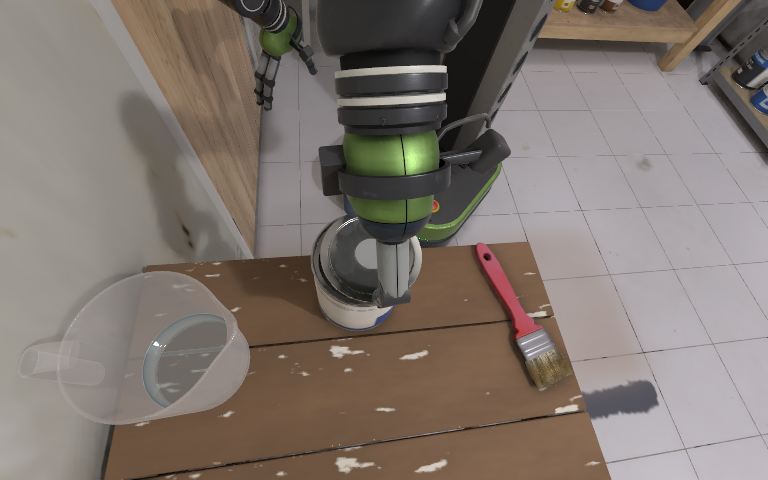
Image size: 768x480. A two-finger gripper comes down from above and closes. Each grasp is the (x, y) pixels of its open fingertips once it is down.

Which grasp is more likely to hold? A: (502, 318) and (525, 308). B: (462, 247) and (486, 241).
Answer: A

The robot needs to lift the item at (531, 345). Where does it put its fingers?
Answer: [[499, 313], [523, 303]]

